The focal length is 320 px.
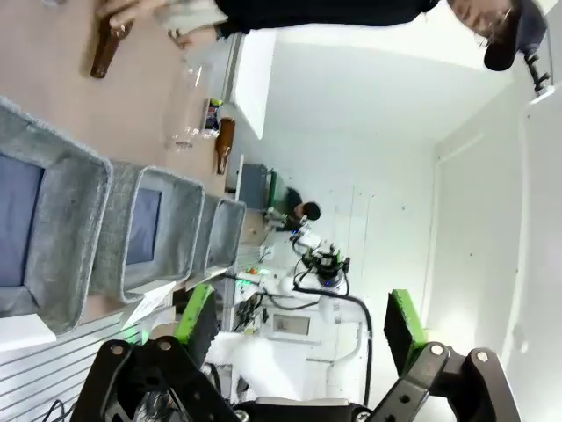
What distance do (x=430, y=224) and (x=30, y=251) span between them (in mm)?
4019

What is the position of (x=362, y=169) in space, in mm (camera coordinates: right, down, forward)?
(1017, -579, 3870)

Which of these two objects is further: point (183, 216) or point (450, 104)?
point (450, 104)

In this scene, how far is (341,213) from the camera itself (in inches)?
153.85

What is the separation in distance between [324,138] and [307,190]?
70.0 centimetres

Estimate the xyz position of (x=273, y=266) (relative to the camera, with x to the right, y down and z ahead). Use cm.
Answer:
(-7.2, 49.7, 307.0)

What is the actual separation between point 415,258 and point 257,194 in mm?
2528

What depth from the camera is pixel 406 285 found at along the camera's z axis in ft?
12.146

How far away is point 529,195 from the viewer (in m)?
1.718

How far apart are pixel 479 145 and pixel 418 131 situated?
926 mm

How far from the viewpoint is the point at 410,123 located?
10.306ft

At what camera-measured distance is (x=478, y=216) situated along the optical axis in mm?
2503

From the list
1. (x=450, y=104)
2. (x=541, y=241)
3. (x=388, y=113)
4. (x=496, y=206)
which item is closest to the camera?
(x=541, y=241)

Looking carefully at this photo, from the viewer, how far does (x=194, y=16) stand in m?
0.626

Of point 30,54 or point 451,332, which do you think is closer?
point 30,54

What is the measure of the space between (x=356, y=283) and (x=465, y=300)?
1.500 metres

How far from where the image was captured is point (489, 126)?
7.554 ft

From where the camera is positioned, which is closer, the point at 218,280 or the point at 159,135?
the point at 159,135

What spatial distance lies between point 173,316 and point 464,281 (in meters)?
2.677

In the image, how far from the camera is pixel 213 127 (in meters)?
0.974

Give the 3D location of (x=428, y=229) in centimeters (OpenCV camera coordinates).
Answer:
(184.9, 17.8, 368.9)

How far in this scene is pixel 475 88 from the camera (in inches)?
83.33

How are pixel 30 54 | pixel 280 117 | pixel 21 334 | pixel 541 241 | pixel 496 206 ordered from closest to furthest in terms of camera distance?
pixel 21 334, pixel 30 54, pixel 541 241, pixel 496 206, pixel 280 117
